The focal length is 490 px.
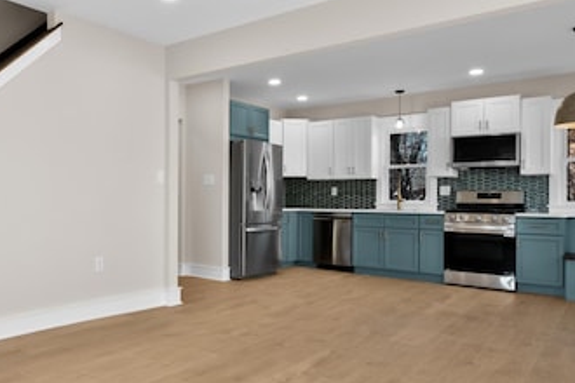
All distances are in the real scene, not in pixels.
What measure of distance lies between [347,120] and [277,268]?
244 cm

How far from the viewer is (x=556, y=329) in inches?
171

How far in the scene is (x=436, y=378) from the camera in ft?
9.89

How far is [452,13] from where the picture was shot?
3.42 m

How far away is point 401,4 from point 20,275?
11.2 ft

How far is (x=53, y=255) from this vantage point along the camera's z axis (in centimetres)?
364

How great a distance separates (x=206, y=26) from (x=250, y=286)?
2.92 m

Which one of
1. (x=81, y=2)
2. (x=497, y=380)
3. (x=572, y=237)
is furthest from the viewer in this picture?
(x=572, y=237)

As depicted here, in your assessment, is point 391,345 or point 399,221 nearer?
point 391,345

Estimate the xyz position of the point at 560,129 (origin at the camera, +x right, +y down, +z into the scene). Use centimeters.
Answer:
(307, -71, 636)

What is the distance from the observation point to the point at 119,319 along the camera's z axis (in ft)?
13.0

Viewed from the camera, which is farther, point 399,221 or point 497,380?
point 399,221

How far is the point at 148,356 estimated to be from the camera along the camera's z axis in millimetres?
3066

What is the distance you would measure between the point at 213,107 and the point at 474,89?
3.40 metres

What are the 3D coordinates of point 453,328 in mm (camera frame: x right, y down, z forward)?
(1302, 1122, 4248)

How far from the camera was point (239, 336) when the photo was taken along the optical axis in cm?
362

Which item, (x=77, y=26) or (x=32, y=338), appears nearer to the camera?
(x=32, y=338)

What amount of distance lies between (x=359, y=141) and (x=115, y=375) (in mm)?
5407

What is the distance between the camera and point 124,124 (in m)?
4.28

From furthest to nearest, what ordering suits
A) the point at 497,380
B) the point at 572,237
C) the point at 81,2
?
the point at 572,237 > the point at 81,2 > the point at 497,380

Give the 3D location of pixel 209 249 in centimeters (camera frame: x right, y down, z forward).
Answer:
(-102, 74, 605)

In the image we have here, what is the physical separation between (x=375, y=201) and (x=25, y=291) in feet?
17.2

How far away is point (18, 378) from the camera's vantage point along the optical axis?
2.54 metres
